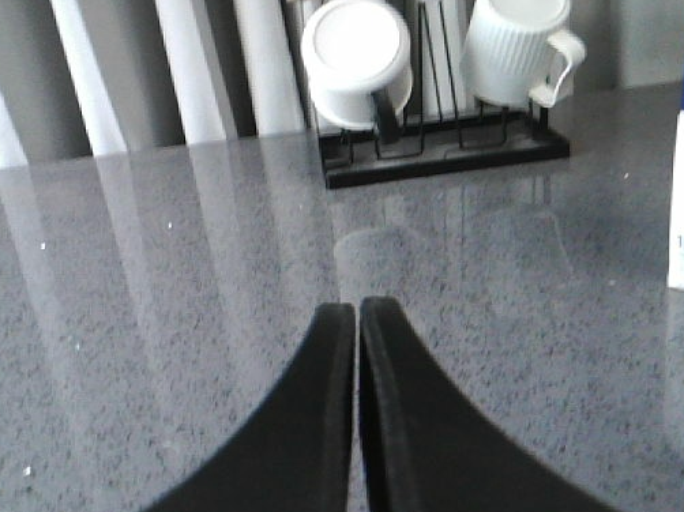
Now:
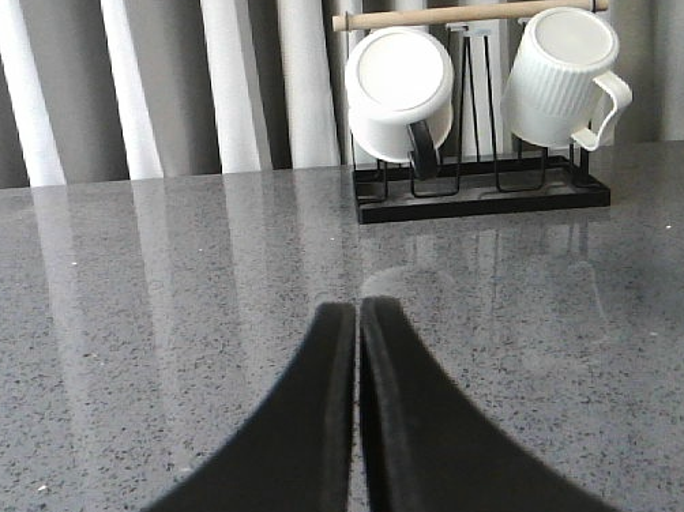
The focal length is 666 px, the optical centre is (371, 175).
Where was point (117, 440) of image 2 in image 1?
[98, 420]
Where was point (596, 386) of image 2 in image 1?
[558, 336]
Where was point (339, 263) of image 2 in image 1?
[309, 231]
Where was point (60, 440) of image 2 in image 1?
[41, 424]
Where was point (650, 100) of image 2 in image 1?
[606, 48]
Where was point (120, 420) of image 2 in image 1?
[100, 400]
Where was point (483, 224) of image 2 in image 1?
[448, 182]
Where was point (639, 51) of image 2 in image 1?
[593, 1]
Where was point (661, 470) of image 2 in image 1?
[620, 413]
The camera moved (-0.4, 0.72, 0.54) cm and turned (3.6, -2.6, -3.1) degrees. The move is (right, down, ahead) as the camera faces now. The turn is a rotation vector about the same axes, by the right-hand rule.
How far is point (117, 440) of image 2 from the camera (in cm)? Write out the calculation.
In image 1: (98, 420)
Lens distortion: small
Without the rotation = (98, 420) rotated by (-3.6, 2.6, 3.1) degrees = (112, 449)
Parallax in y = 449 - 440 = 9 px, too small to triangulate
Estimated depth: about 32.4 cm
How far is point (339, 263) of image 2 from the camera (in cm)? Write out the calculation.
In image 1: (309, 231)
Lens distortion: small
Without the rotation = (309, 231) rotated by (-3.6, 2.6, 3.1) degrees = (335, 271)
Parallax in y = 271 - 263 = 8 px, too small to triangulate
Estimated depth: about 51.2 cm
